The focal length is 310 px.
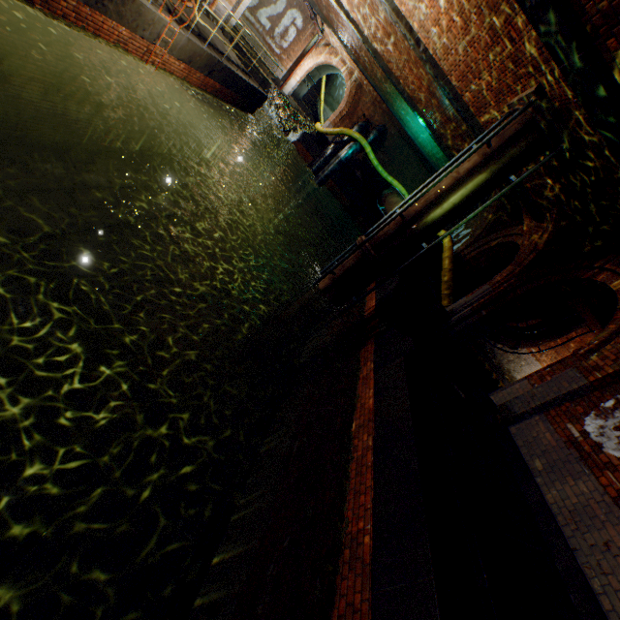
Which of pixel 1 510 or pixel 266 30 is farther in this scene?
pixel 266 30

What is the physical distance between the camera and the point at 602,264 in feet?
24.2

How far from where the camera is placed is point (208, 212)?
593 inches

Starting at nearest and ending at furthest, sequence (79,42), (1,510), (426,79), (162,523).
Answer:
(1,510) < (162,523) < (79,42) < (426,79)

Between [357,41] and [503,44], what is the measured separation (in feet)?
39.7

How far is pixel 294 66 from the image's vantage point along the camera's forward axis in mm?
21078

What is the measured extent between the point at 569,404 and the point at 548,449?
95cm

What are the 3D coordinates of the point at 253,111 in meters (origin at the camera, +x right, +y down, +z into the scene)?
(-2.95, -10.30, 16.12)

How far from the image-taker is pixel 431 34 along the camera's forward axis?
742 cm

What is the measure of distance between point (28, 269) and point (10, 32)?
4626 mm

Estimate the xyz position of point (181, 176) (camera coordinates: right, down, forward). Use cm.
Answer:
(-587, -609, 1417)

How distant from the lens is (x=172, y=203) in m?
12.9

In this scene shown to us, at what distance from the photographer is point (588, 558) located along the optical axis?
386 centimetres

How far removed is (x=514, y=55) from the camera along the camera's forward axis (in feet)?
18.8

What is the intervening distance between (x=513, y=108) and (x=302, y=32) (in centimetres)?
1992

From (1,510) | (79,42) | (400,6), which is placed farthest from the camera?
(400,6)

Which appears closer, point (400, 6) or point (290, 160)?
point (400, 6)

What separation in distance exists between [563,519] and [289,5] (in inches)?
1092

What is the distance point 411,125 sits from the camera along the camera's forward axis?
1652 centimetres

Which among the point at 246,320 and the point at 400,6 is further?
the point at 246,320

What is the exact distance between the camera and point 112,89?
28.8ft

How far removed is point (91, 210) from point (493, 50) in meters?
10.9

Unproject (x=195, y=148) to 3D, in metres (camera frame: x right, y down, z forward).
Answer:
(-5.47, -7.69, 14.77)
